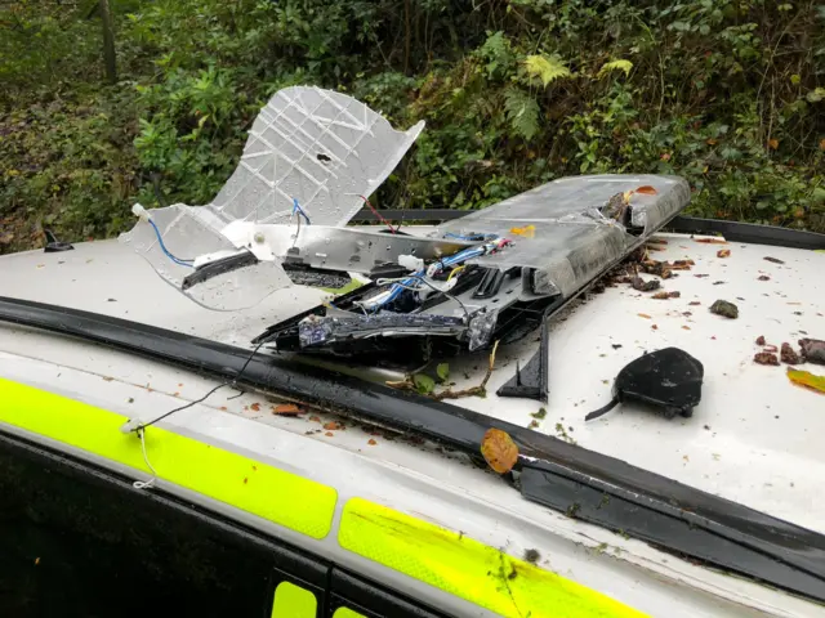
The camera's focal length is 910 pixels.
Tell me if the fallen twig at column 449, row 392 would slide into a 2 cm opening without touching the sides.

yep

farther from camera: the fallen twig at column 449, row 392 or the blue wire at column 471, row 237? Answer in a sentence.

Of the fallen twig at column 449, row 392 and the blue wire at column 471, row 237, the one sitting further away is the blue wire.

